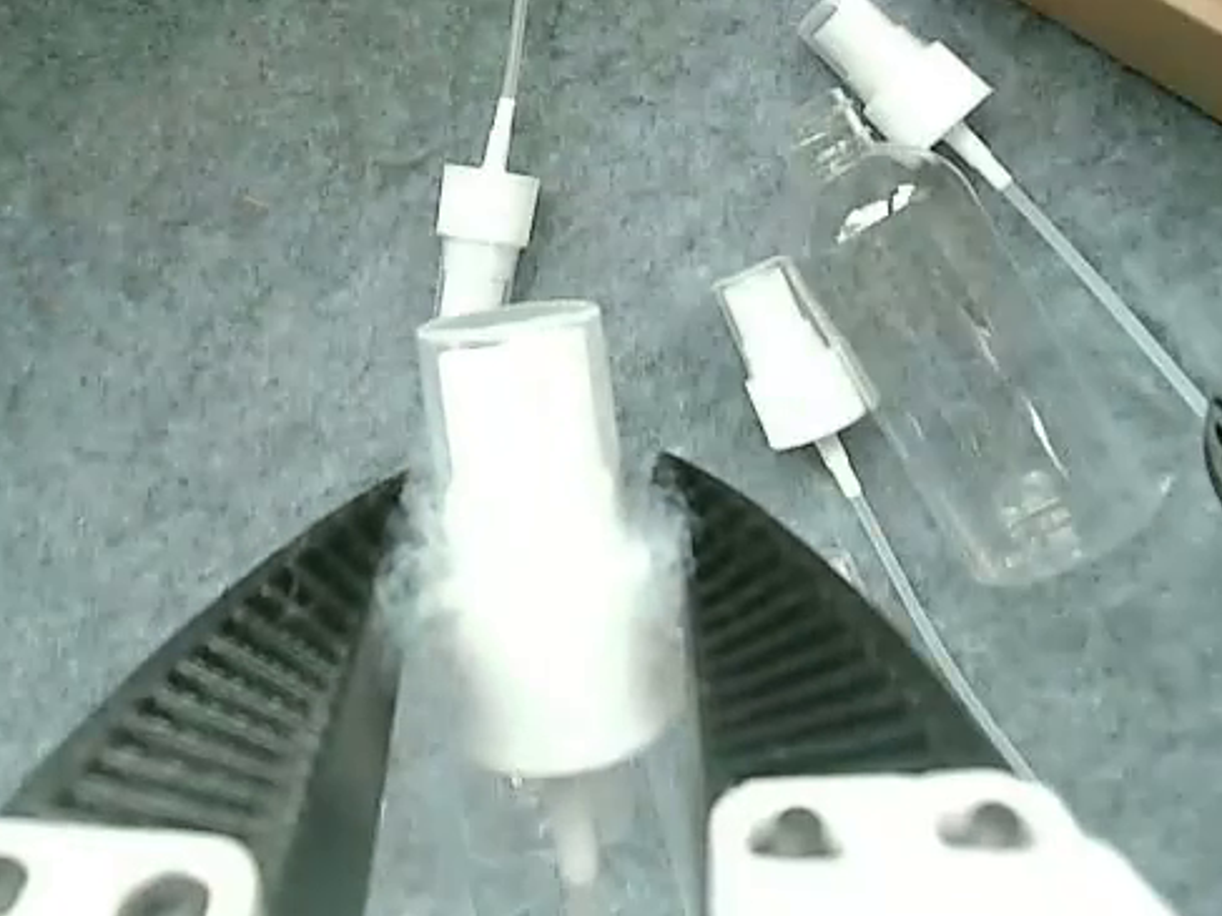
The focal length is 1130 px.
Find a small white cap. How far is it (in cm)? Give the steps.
Position in the image: (801, 387)
Endpoints: (747, 268), (823, 435)
Size in the image = √((823 − 747)² + (435 − 268)²) = 183 px
Actual size ≈ 4.1 cm
Distance = focal length × actual size / size in the image = 1130 × 4.1 / 183 = 25.3 cm
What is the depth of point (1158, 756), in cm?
26.0
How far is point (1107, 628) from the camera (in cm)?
26.1
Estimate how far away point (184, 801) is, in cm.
8.2
